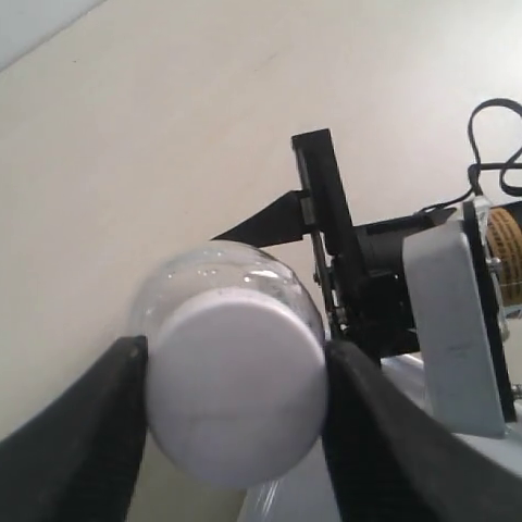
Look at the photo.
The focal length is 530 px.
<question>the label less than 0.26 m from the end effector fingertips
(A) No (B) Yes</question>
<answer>(B)</answer>
